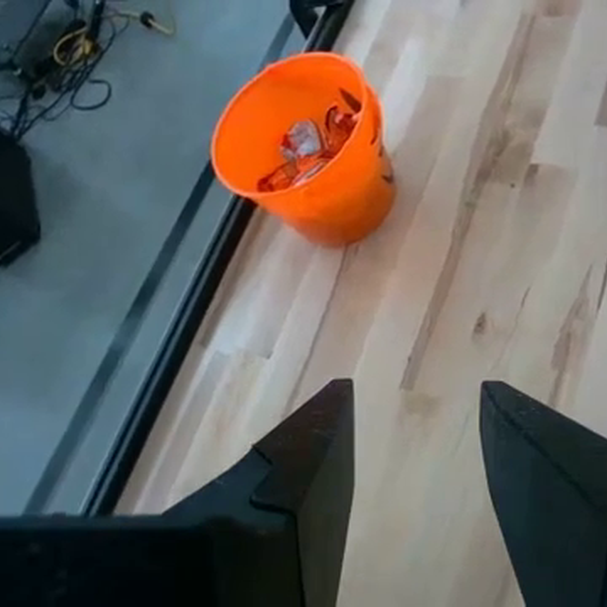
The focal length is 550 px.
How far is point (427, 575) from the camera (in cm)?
38.4
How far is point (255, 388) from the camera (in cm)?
50.0
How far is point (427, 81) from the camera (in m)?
0.564
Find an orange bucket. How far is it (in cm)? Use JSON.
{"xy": [336, 204], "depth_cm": 45.7}
